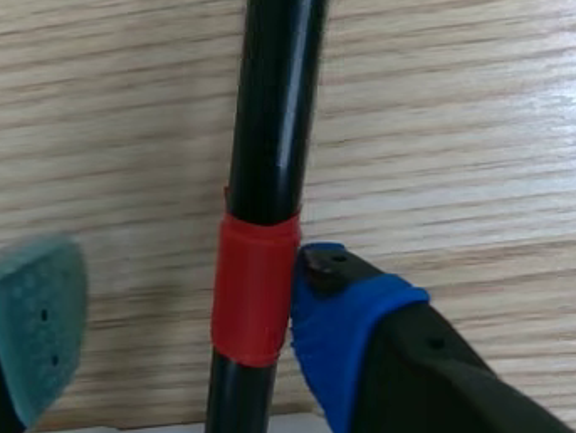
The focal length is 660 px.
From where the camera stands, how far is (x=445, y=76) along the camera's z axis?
0.12 meters

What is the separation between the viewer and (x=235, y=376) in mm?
99

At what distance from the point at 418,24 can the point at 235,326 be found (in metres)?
0.06

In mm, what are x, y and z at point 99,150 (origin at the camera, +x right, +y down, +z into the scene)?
(-36, -13, 124)

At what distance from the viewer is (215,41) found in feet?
0.38

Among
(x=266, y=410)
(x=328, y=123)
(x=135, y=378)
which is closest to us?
(x=266, y=410)

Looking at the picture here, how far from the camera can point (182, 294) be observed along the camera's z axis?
0.461ft

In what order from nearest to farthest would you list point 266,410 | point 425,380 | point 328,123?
point 425,380, point 266,410, point 328,123

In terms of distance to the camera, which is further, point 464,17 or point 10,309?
point 464,17

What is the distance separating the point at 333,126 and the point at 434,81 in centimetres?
2.0

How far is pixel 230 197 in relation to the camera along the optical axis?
106 mm

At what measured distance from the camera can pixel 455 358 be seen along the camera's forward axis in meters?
0.07

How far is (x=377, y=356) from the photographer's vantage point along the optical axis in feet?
0.26

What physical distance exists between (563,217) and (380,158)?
42mm

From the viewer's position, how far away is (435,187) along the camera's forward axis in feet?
0.44

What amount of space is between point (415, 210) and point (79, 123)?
68mm

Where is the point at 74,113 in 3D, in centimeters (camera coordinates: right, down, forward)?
(-4.0, -1.9, 12.0)

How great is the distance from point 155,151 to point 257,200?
3.2 cm

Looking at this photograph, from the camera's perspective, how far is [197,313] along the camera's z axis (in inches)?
5.62

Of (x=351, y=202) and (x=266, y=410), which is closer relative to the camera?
(x=266, y=410)

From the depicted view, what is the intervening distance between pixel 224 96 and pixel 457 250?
59 mm

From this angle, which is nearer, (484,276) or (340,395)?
(340,395)

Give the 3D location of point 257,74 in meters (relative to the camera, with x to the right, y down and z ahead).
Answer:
(-0.004, -0.017, 0.081)
